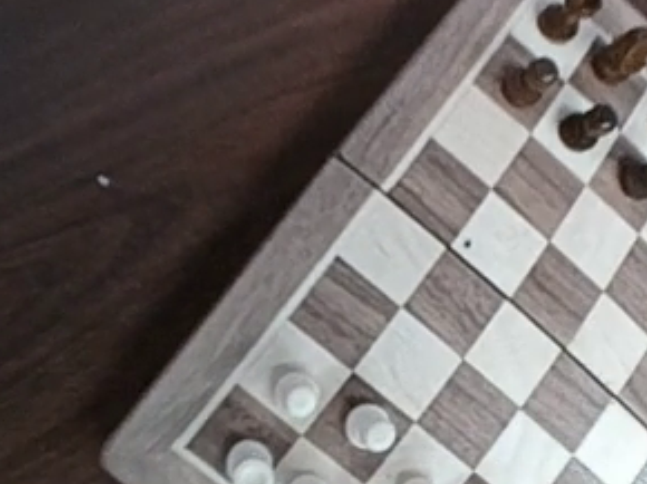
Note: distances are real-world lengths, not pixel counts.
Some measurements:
How much distance lies between the point at (63, 469) and the point at (30, 409), point to point? Write numbers in words. one inch
Tell me how far it is between the point at (297, 351) and the point at (43, 429). Write numbers in words. four inches
How far does the point at (63, 469) lie from the point of view of this shot? Write numbers in words. eleven inches
